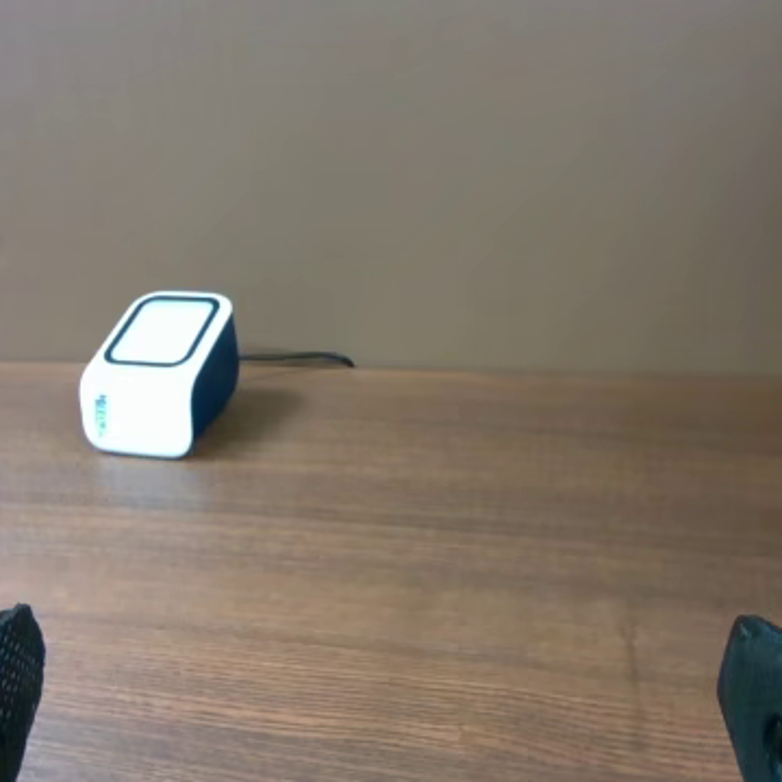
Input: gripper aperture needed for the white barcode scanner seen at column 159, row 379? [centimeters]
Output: Best guess: 11.3 centimeters.
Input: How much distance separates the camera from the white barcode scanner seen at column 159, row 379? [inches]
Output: 19.4 inches.
